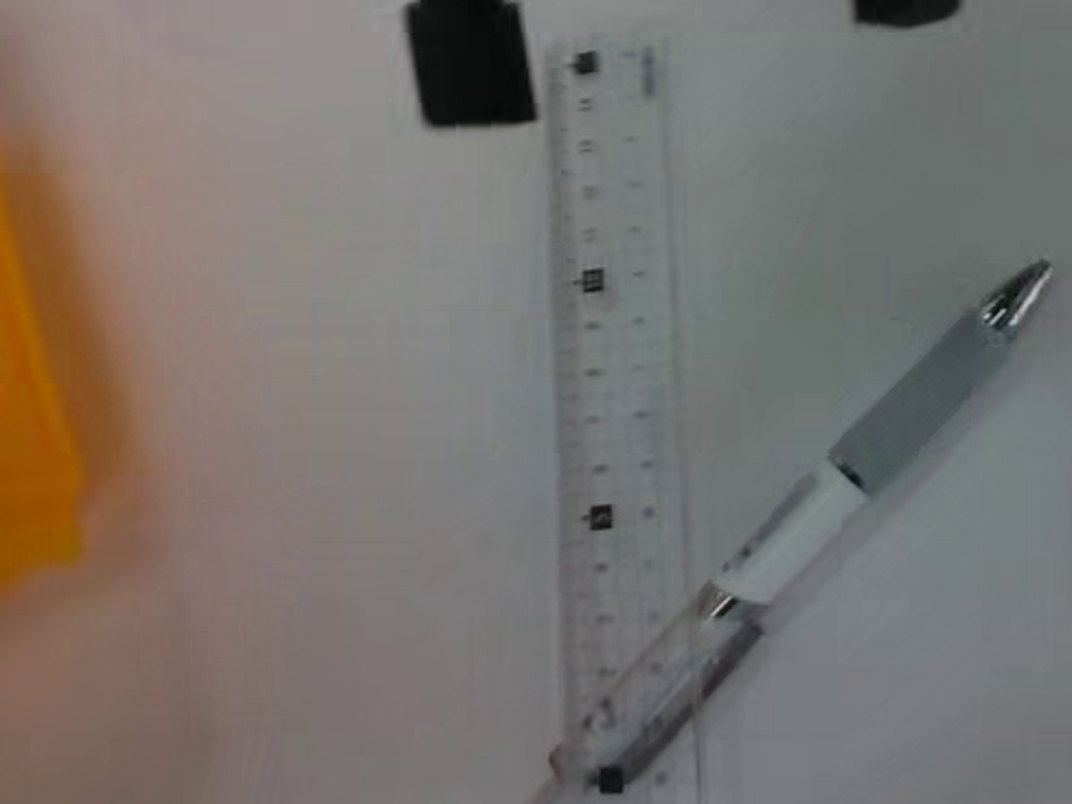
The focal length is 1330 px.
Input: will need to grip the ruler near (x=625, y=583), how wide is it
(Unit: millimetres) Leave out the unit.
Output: 28
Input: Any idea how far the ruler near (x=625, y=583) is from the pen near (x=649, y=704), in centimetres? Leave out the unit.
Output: 2.4
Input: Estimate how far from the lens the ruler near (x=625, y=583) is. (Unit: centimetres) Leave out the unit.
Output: 27.7
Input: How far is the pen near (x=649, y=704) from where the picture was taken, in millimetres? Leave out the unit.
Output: 270
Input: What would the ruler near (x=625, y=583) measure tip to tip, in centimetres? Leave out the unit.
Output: 13.7
